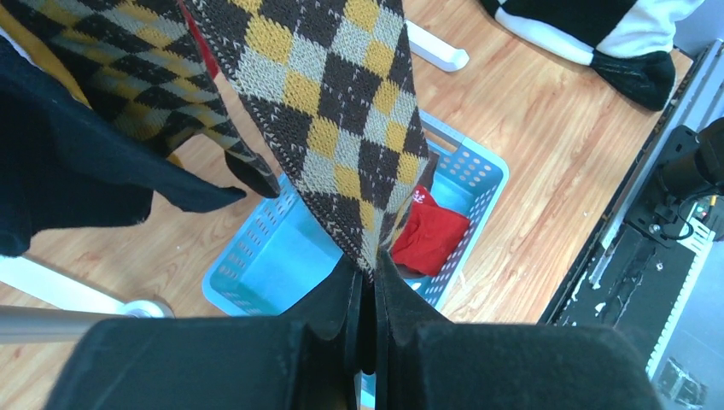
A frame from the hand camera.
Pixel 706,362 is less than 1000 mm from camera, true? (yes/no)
yes
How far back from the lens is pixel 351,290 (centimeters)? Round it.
roughly 10 cm
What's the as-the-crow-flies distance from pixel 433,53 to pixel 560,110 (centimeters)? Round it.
roughly 21 cm
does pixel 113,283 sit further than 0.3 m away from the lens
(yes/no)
yes
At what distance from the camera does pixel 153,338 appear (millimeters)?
roughly 32 mm
